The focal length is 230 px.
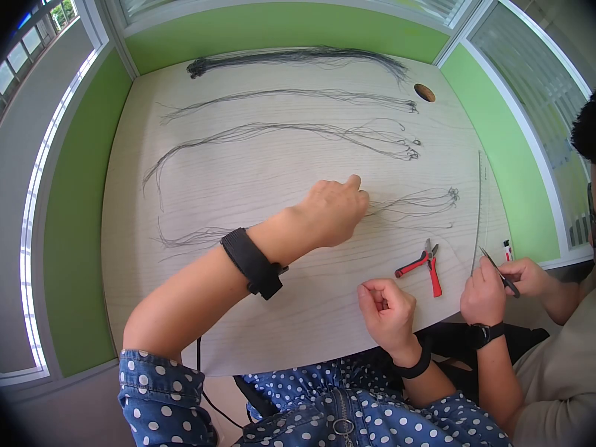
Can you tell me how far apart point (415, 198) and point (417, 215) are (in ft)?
0.095

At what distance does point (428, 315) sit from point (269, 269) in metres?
0.272

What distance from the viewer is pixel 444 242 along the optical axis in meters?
0.328

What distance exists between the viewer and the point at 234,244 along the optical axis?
188 mm

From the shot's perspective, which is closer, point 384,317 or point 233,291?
point 233,291

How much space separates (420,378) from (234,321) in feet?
0.925

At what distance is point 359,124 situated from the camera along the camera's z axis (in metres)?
0.362

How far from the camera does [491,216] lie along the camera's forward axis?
352 mm

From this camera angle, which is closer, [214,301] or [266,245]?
[214,301]

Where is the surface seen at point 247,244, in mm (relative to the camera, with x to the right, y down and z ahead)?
(-42, 18, 188)

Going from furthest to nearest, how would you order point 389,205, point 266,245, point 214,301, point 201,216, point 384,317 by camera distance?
point 389,205 > point 201,216 > point 384,317 > point 266,245 > point 214,301

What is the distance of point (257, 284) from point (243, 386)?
0.412 metres

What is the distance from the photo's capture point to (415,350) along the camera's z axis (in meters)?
0.249

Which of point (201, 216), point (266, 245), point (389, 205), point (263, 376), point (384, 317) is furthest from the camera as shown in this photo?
point (263, 376)

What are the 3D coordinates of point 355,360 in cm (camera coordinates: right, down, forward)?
(11.6, 28.3, 40.3)

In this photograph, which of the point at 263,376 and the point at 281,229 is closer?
the point at 281,229

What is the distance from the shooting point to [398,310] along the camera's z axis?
9.36 inches

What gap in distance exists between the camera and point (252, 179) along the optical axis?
320 mm

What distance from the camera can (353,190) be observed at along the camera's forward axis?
9.81 inches

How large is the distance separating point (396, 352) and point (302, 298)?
150 mm

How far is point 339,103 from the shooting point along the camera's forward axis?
1.208 ft

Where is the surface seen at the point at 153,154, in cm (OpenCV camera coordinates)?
(-24.3, -11.4, 31.6)

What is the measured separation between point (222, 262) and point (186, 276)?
1.35 inches
